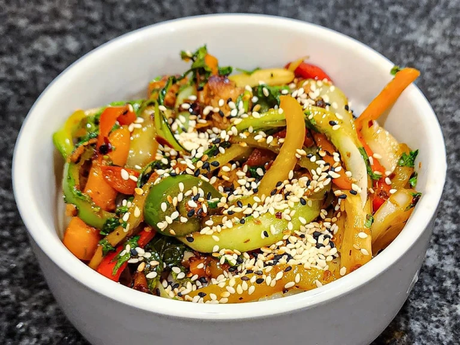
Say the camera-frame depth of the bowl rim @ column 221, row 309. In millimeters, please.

191

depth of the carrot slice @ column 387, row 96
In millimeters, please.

249

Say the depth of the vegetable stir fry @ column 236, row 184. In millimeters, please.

238

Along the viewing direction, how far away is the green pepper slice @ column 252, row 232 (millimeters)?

220

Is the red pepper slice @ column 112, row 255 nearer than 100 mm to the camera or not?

no

